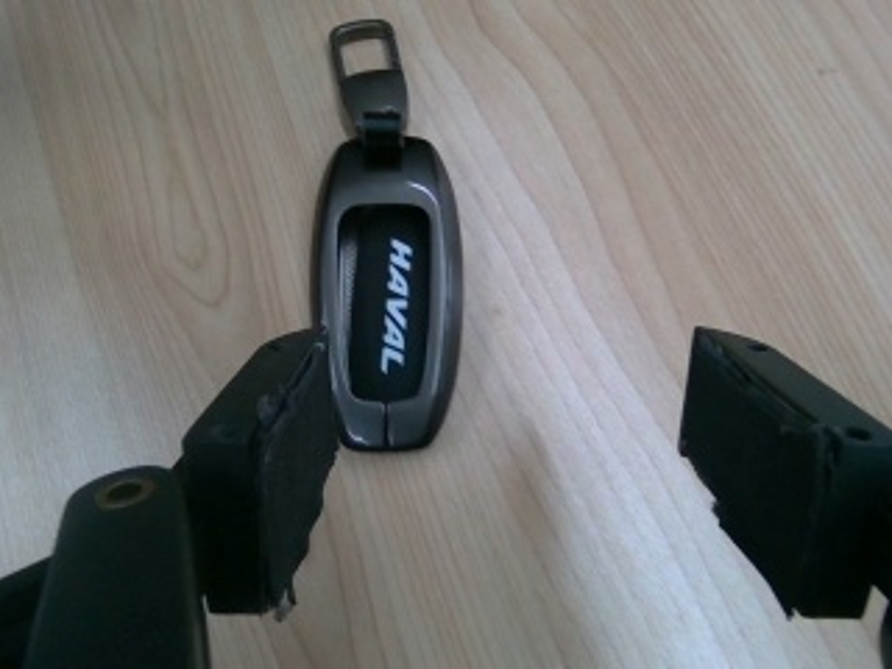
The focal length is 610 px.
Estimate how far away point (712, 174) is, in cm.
18.9
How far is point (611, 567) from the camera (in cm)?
16.1
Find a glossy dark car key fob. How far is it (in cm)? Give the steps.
Location: (388, 238)
Endpoints: (319, 235), (458, 235)
Size in the image = 458 − 319 = 139 px
True size ≈ 3.8 cm
Distance = focal length × true size / size in the image = 610 × 3.8 / 139 = 16.7 cm
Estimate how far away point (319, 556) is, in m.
0.161
